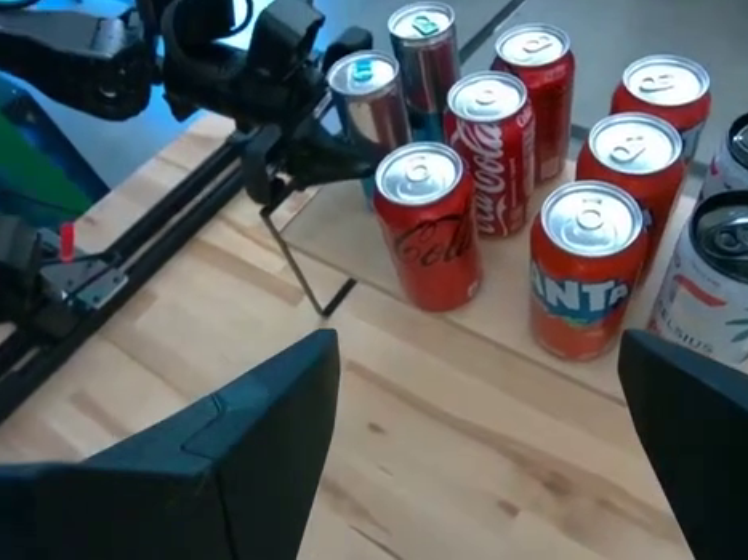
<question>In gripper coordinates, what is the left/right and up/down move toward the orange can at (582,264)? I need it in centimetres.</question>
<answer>It's 6.2 centimeters to the right and 4.0 centimeters down in the gripper's frame.</answer>
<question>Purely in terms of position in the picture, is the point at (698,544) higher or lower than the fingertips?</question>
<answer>The point at (698,544) is lower in the picture.</answer>
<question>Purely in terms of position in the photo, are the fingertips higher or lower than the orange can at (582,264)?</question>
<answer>In the photo, the fingertips appear lower than the orange can at (582,264).</answer>
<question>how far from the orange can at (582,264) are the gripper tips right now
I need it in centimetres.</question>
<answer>Looks like 18.2 centimeters.</answer>
